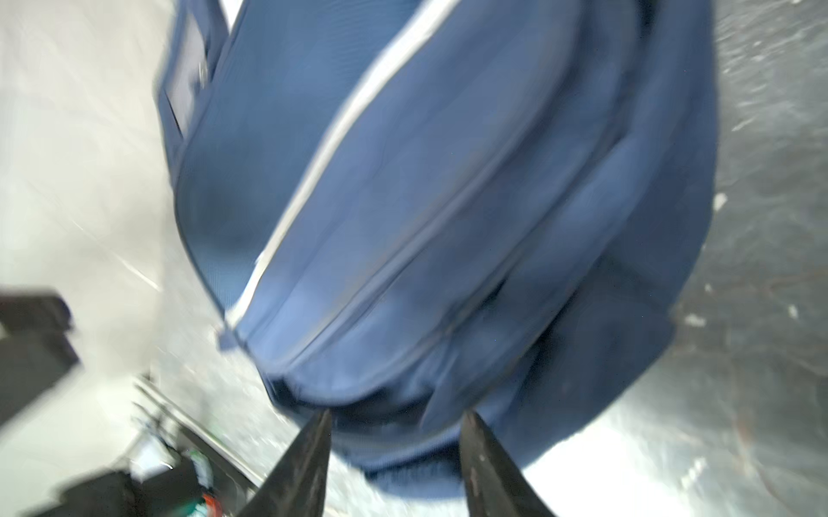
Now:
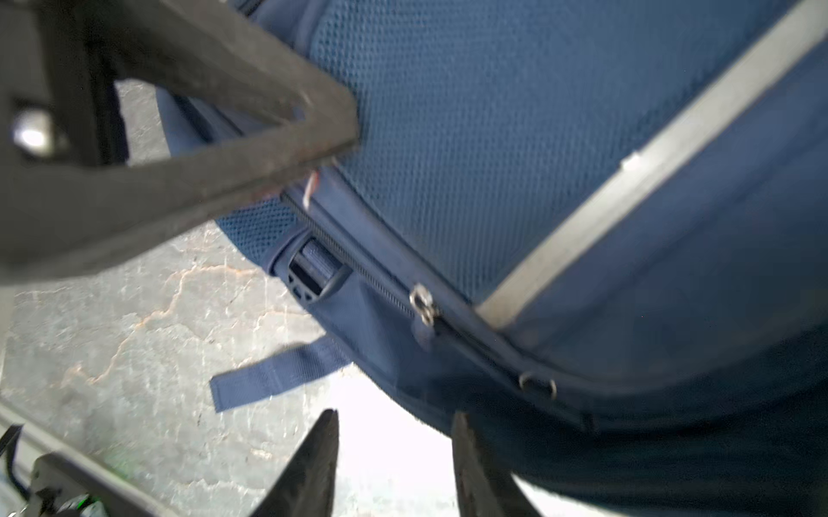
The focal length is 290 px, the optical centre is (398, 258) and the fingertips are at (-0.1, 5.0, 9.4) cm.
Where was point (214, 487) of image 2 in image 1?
[259, 442]
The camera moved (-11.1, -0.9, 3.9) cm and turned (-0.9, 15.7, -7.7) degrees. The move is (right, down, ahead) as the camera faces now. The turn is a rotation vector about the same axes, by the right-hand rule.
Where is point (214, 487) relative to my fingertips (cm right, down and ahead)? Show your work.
In image 1: (259, 442)
Lens distortion: small
Corrected for the turn = (259, 442) rotated by (0.9, -15.7, 7.7) degrees = (115, 444)
Disparity in x = 115 - 214 = -99 px
Pixels from centre = 115 - 398 = -283 px
Depth = (focal length × move right - pixels from centre × move ahead) / disparity = (290 × (-11.1) - (-283) × 3.9) / (-99) = (-3219 - (-1103.7)) / (-99) = -2115.3 / (-99) = 21.4 cm
Right of the camera ≈ -13.5 cm
Down from the camera ≈ 15.9 cm
Offset = (right, down, depth) - fingertips = (-13.5, 15.9, 21.4) - (-0.1, 5.0, 9.4) = (-13.4, 10.9, 12.0) cm
Is that point where the fingertips would close? no
